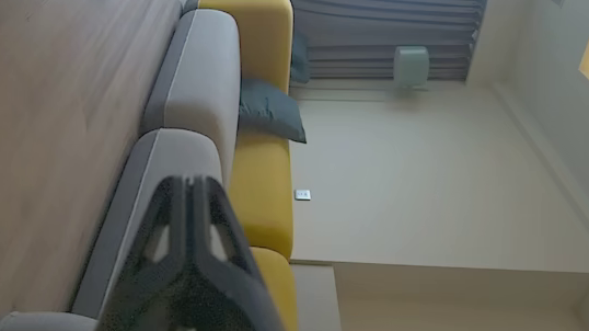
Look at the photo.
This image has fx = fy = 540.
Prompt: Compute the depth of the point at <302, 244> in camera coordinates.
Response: roughly 2.686 m

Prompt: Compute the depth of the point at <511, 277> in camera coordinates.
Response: roughly 2.718 m

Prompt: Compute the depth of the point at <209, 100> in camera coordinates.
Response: roughly 2.059 m

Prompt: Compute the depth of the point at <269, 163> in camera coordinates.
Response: roughly 2.632 m

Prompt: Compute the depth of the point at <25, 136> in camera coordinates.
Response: roughly 1.047 m

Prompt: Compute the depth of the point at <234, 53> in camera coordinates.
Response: roughly 2.564 m

